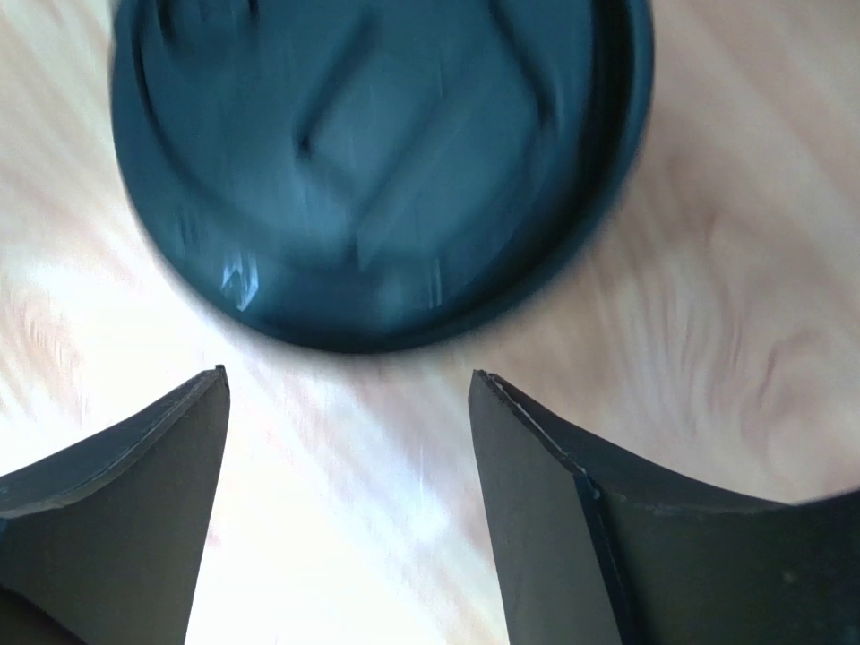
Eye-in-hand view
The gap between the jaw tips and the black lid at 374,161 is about 79 mm.
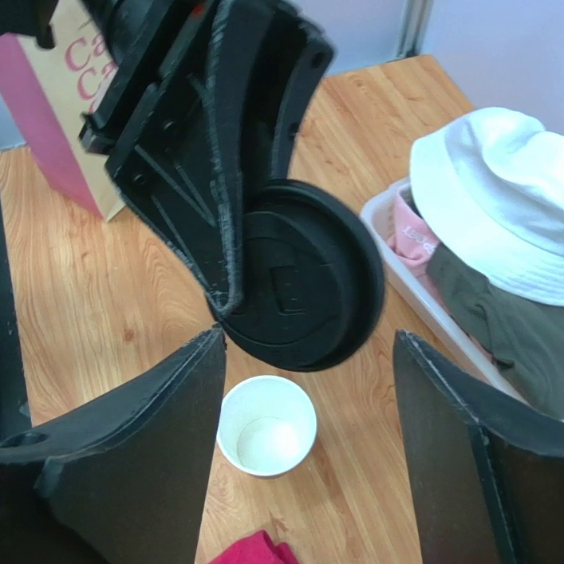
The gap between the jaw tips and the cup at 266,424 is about 375 mm.
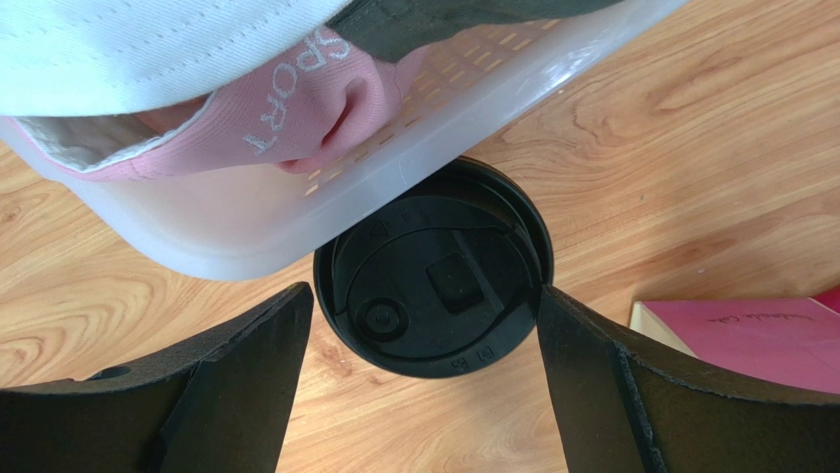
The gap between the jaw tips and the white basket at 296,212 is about 51 mm.
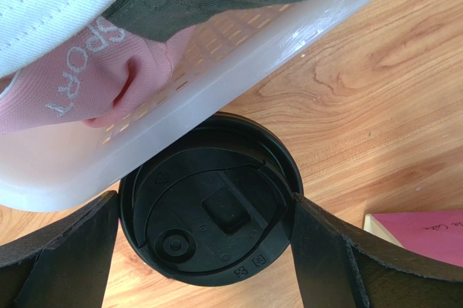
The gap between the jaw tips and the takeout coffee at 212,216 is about 13 mm.
